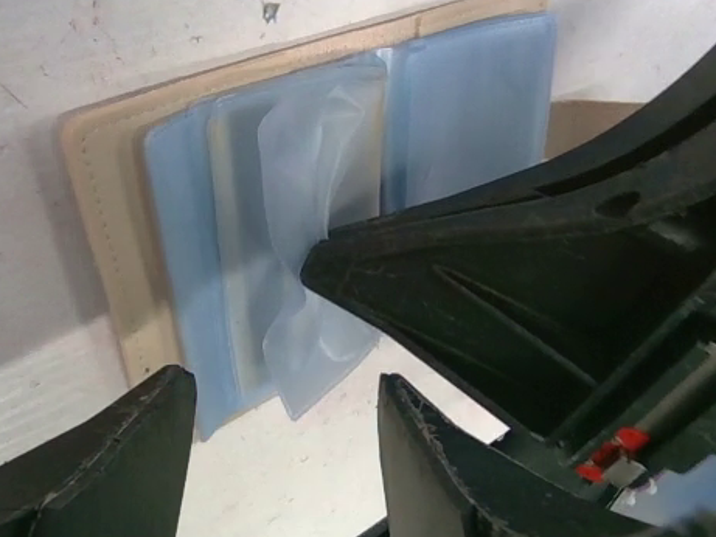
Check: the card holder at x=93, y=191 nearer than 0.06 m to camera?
no

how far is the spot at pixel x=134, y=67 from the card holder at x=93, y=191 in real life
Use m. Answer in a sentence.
Measured in 3D, the distance from the card holder at x=93, y=191 to the spot at pixel x=134, y=67 is 0.029 m.

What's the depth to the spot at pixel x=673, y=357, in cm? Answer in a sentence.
The distance from the camera to the spot at pixel x=673, y=357 is 15.4 cm.

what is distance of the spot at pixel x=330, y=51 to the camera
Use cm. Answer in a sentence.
The spot at pixel x=330, y=51 has a depth from the camera of 17.7 cm.

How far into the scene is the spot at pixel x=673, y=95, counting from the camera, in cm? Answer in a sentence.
Seen from the camera, the spot at pixel x=673, y=95 lies at a depth of 17.1 cm.

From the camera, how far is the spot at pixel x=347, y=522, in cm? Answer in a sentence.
The spot at pixel x=347, y=522 has a depth from the camera of 28.1 cm.

